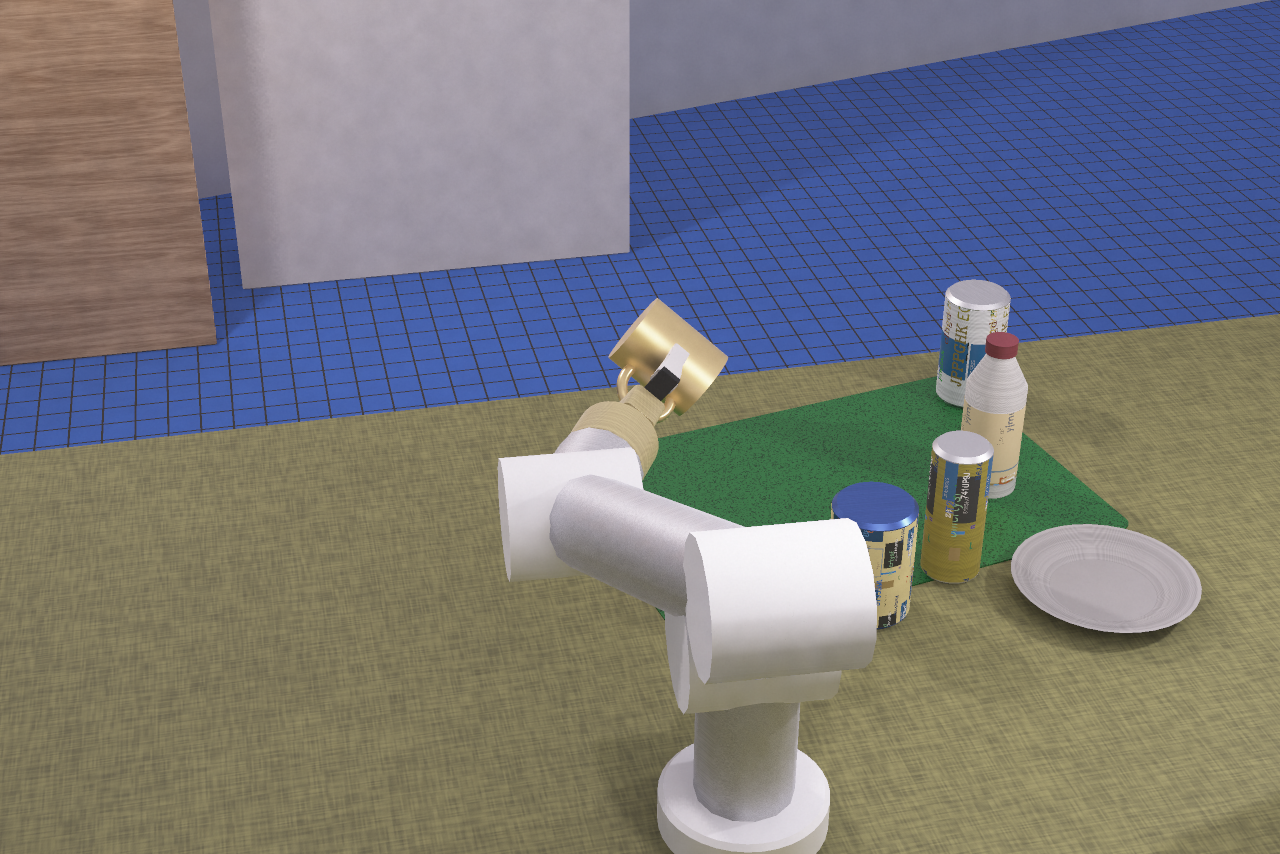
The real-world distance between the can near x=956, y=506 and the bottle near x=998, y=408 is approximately 16 centimetres.
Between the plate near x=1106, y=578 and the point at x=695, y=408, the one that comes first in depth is the plate near x=1106, y=578.
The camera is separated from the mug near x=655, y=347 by 160 centimetres.
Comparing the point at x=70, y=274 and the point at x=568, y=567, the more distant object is the point at x=70, y=274.
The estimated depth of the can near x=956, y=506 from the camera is 158 centimetres.
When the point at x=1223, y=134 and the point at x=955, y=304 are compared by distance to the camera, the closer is the point at x=955, y=304.
